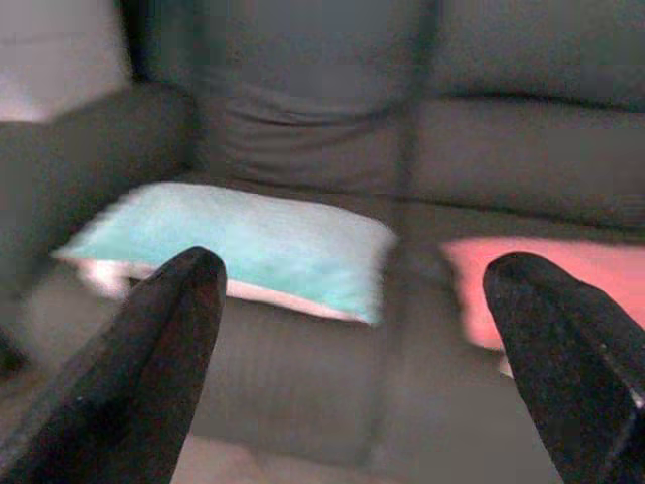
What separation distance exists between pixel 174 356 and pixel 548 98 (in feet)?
3.124

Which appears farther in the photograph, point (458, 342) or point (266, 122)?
point (266, 122)

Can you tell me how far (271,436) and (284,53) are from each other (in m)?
0.686

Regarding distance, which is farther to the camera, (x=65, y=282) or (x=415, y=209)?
(x=415, y=209)

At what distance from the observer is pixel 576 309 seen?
0.233 ft

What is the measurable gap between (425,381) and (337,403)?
0.370 feet

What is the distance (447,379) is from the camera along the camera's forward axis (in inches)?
19.48

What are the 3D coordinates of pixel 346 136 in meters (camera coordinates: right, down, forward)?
(0.046, -0.206, 0.842)

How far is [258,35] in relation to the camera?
0.793 m

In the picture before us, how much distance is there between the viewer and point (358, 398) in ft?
1.642

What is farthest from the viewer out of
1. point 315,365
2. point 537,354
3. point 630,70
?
point 630,70

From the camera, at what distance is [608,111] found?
81.6cm

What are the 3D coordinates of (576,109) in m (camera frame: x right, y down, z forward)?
(0.513, -0.257, 0.821)

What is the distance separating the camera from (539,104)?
32.59 inches

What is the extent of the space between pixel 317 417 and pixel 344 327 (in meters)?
0.120

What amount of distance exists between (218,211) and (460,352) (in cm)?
37.2

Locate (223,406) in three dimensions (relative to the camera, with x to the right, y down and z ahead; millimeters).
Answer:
(-134, 227, 539)

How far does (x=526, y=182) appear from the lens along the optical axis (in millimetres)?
821

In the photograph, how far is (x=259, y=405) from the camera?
0.526 m

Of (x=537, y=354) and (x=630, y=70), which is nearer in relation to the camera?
(x=537, y=354)

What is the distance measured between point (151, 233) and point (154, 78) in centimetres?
55.8

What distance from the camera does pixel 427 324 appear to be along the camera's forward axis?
546mm

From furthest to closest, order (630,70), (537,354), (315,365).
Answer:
1. (630,70)
2. (315,365)
3. (537,354)
